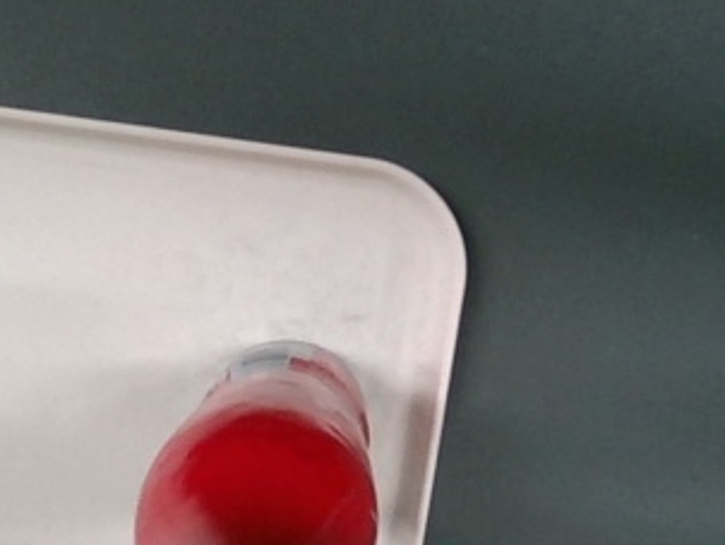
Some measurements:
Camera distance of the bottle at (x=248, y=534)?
It's roughly 6.4 inches from the lens.
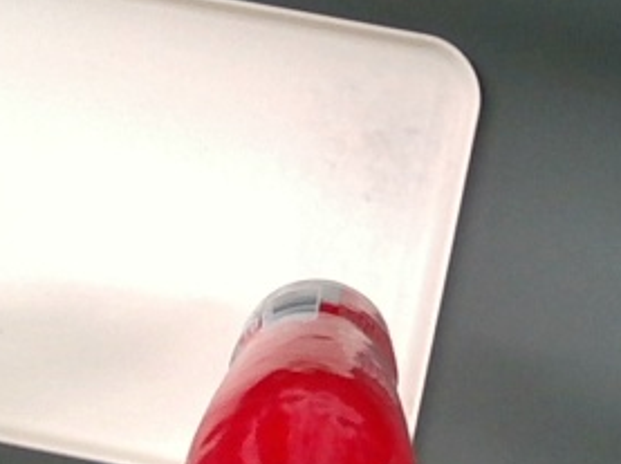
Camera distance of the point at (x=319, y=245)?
It's roughly 19.2 inches from the lens.
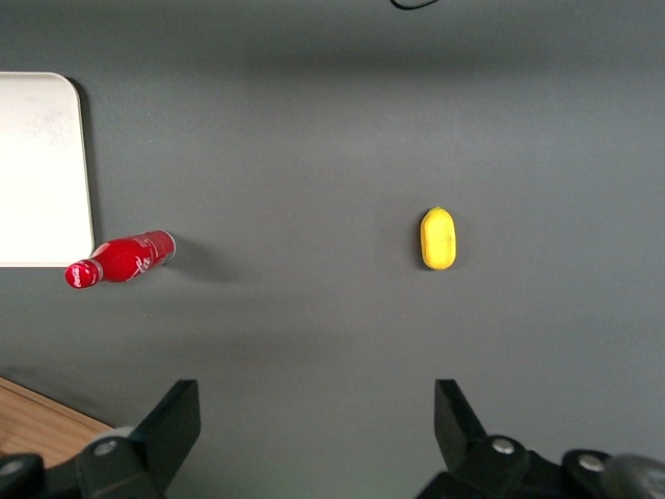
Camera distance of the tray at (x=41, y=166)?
It's roughly 22.1 inches from the lens.
